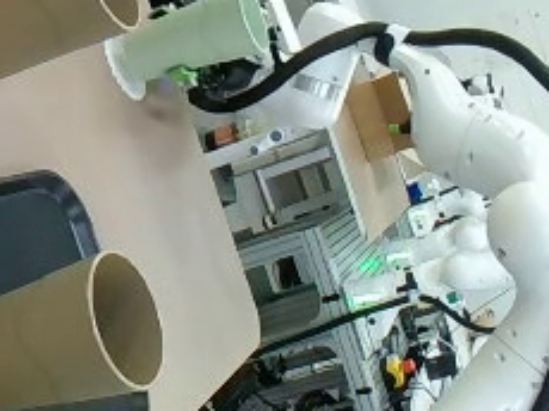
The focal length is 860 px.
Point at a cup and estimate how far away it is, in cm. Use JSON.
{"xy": [65, 338], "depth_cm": 48.9}
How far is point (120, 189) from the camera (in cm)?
93.0
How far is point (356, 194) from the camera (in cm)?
241.9
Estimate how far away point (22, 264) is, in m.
0.718
